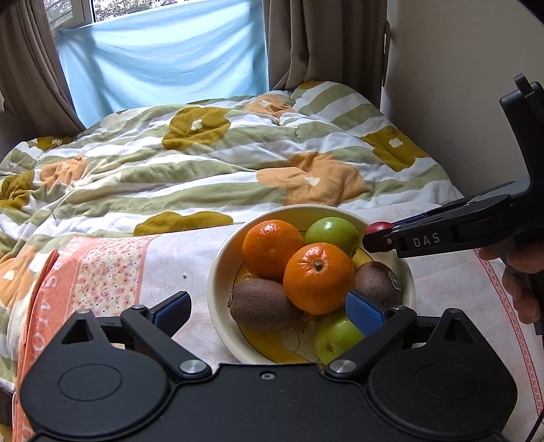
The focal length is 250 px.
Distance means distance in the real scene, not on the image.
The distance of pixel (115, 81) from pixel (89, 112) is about 266 millimeters.
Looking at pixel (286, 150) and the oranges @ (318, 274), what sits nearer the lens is the oranges @ (318, 274).
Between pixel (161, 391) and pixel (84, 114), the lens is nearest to pixel (161, 391).
